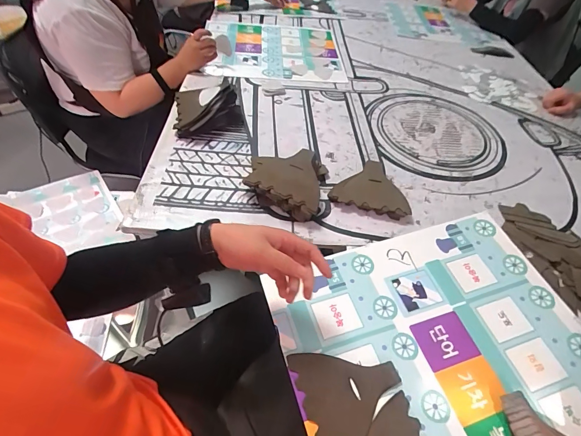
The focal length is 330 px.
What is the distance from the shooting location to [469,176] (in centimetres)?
78.6

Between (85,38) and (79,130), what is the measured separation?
1.132 ft

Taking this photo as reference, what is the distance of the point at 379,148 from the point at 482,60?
0.72 metres

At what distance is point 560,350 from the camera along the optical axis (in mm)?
509

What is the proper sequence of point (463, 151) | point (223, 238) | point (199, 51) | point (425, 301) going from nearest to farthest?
point (223, 238) → point (425, 301) → point (463, 151) → point (199, 51)

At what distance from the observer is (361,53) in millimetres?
1294

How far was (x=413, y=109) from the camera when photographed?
0.97 meters

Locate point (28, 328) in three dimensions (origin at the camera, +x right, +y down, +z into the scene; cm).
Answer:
(-21.9, 9.3, 27.6)

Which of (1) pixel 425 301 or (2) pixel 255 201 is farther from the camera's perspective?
(2) pixel 255 201

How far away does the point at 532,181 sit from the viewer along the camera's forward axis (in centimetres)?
79.2

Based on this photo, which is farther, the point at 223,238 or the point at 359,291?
the point at 359,291

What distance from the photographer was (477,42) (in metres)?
1.28

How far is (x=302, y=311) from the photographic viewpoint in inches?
21.04

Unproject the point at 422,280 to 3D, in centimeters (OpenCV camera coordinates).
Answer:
(23.0, 11.0, 57.4)

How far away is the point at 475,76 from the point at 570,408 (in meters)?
1.02

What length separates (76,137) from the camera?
1157mm

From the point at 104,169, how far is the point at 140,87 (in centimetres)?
38.1

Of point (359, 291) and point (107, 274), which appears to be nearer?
point (107, 274)

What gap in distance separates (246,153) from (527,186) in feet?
2.20

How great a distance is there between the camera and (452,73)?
1.12 metres

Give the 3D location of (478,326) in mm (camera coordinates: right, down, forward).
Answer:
(303, 175, 530)

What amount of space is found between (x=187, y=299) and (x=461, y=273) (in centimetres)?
46.8

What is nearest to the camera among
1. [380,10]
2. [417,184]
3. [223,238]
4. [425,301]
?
[223,238]
